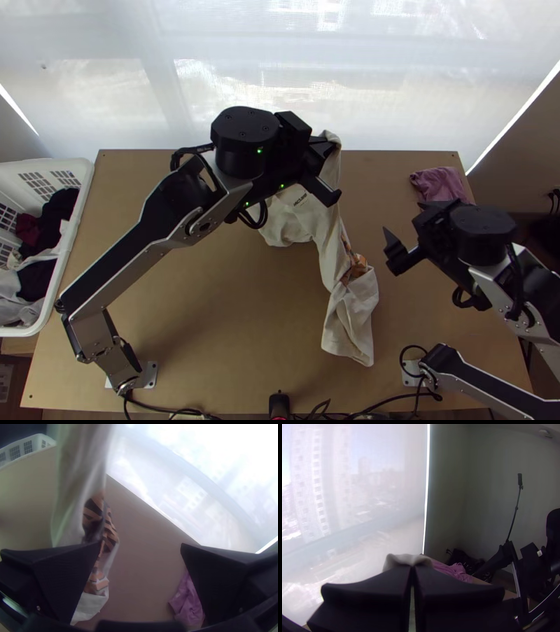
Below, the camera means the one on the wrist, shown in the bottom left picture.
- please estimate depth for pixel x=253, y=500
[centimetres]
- 48.2 centimeters
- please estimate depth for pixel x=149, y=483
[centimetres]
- 79.3 centimeters
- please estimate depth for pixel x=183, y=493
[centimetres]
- 70.8 centimeters
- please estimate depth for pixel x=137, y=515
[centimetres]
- 55.4 centimeters
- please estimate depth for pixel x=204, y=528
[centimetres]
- 75.3 centimeters
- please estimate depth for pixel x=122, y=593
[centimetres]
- 36.0 centimeters
